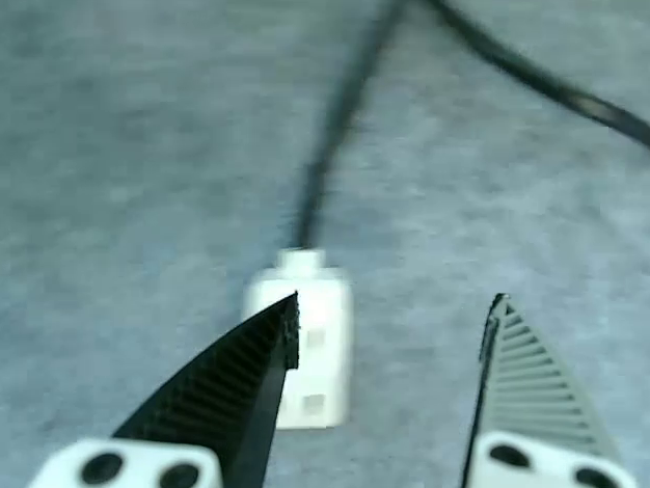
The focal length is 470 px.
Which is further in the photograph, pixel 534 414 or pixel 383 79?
pixel 383 79

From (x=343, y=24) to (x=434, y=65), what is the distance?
30 mm

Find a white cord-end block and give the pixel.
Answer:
(306,342)

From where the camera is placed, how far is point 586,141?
0.143 metres

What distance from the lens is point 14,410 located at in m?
0.180

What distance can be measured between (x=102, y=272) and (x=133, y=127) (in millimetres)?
51

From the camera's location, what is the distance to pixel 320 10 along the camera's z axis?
0.137 metres

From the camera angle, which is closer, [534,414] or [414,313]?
[534,414]

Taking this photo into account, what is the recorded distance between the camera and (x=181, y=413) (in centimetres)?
8.7

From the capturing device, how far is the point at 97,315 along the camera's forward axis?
6.57 inches

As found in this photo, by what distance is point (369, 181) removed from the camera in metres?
0.150

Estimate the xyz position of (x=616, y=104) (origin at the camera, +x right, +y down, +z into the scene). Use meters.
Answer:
(0.087, -0.042, 0.140)

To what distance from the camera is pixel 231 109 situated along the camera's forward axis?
0.146 m

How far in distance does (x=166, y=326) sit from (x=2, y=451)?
3.60 inches

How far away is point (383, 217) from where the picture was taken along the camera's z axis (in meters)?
0.152

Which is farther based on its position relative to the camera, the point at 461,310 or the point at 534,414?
the point at 461,310

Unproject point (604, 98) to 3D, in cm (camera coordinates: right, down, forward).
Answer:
(8.3, -4.3, 13.9)

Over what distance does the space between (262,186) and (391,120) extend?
1.80 inches
